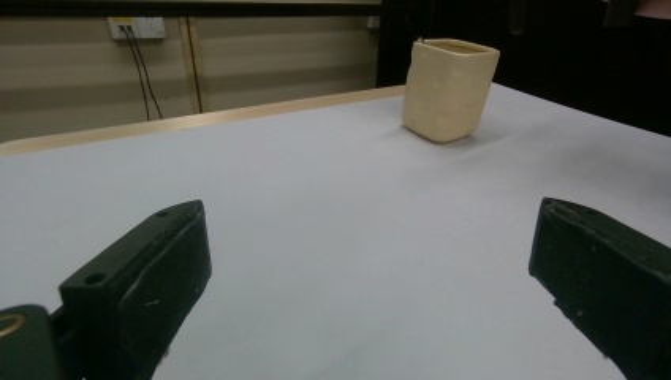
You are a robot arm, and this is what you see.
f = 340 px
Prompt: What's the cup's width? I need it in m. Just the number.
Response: 0.100

